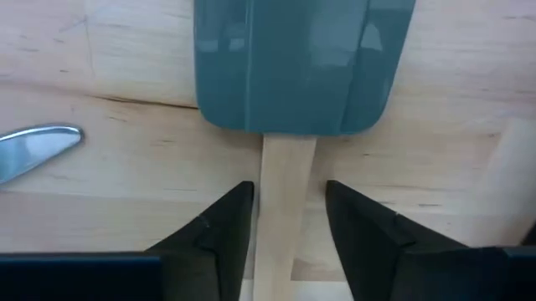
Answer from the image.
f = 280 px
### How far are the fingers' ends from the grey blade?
~93 mm

